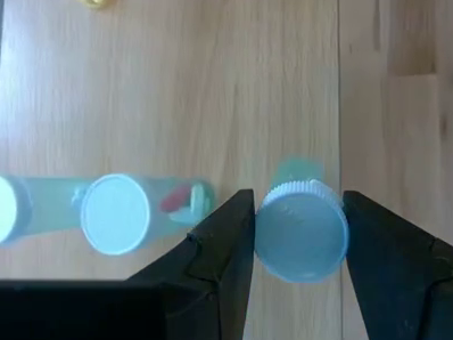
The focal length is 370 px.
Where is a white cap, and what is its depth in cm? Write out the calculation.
Pixel: (303, 231)
Endpoints: (302, 181), (302, 282)
Size in pixels = 282 - 181 = 101 px
Real size ~ 2.6 cm
Distance = focal length * real size / size in pixels = 370 * 2.6 / 101 = 9.5 cm
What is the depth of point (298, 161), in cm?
16.8
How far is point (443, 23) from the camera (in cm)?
29.8
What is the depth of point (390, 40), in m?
0.307
